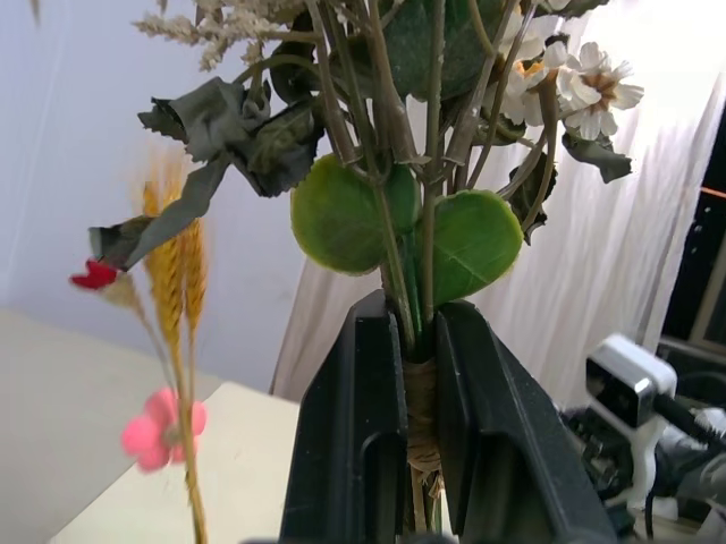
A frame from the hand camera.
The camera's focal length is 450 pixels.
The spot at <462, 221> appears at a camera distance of 84 mm.
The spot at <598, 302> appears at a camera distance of 1155 mm.
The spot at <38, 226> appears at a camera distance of 777 mm.
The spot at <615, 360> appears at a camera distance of 269 mm.
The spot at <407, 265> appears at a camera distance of 85 mm.
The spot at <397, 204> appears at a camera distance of 82 mm.
